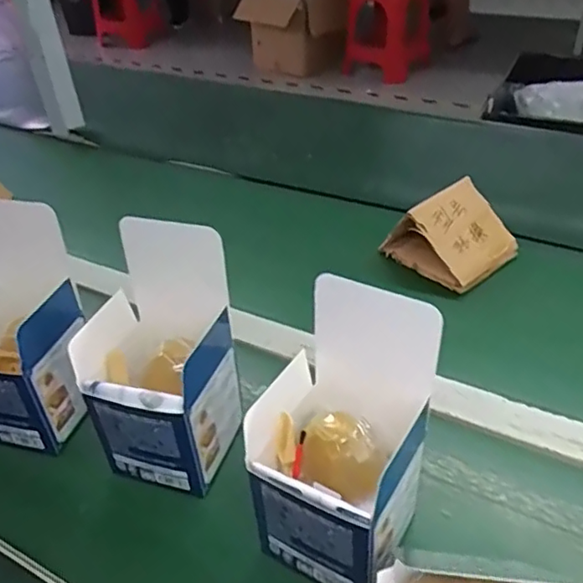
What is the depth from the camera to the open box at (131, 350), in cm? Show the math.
Opposite edges: (140, 217), (171, 488)
Real size parallel to the image plane ≈ 20.1 cm
Size in the image = √((171 − 140)² + (488 − 217)²) = 273 px
Focal length ≈ 600 px
Depth = focal length × real size / size in the image = 600 × 20.1 / 273 = 44.2 cm
